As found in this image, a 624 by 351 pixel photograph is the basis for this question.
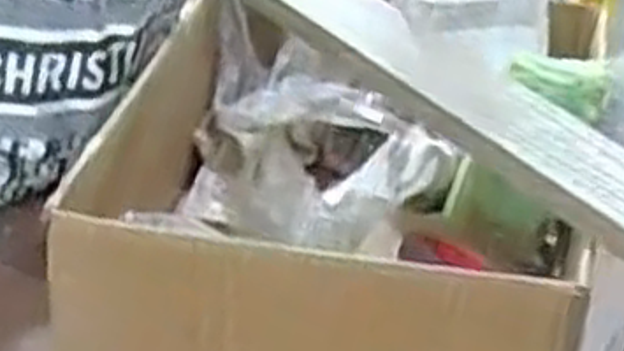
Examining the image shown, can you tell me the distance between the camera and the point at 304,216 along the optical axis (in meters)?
0.68

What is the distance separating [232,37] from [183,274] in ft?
0.86

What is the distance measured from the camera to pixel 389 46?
2.280 feet

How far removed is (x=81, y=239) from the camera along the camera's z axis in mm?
568

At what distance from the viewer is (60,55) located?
0.74 meters

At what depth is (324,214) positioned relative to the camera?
68.4 centimetres

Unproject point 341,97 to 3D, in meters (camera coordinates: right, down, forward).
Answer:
(0.018, -0.047, 0.772)

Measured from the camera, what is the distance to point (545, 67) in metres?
0.68

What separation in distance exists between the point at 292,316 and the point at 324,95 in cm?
23.5

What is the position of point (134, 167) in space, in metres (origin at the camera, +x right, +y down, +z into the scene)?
(-0.097, -0.004, 0.692)

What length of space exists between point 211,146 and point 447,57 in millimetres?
170

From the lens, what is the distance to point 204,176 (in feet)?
2.39

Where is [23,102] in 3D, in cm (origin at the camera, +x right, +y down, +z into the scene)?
(-16.9, -4.3, 74.9)

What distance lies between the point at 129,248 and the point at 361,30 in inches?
8.21

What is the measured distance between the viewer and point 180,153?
76.6 cm

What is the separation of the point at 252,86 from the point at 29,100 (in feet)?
0.46

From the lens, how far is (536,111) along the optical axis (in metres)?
0.65

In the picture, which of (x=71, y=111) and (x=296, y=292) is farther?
(x=71, y=111)

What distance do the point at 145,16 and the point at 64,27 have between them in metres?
0.05

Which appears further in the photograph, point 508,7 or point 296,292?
point 508,7
